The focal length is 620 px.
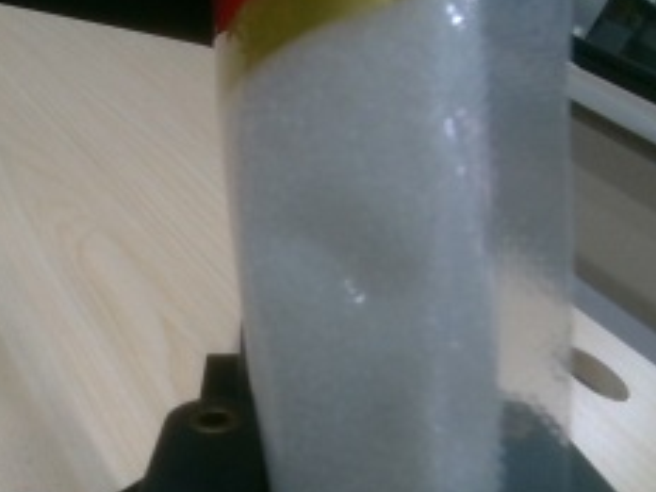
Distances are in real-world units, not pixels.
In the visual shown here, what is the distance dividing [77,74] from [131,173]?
6.14 inches

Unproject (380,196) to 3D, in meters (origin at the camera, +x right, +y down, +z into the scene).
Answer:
(0.005, -0.004, 0.057)

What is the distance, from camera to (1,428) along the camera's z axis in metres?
0.183

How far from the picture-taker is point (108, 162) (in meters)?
0.371

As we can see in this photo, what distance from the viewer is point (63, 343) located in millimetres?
227

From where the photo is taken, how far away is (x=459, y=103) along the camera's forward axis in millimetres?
56

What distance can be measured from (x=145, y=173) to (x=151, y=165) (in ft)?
0.052

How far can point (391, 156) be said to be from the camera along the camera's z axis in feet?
0.187

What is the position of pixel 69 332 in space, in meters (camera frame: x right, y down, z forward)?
(-0.102, 0.034, 0.233)

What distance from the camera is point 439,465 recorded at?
0.189ft

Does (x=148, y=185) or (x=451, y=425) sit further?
(x=148, y=185)

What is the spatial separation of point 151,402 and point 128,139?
0.785 feet

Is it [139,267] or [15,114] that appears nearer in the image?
[139,267]

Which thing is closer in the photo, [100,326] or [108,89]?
[100,326]

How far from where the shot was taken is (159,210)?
0.348 meters

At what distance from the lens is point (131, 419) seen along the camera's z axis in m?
0.209

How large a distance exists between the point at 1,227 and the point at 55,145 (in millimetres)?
104

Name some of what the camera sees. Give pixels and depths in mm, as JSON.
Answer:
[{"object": "bag", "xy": [402, 292], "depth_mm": 57}]
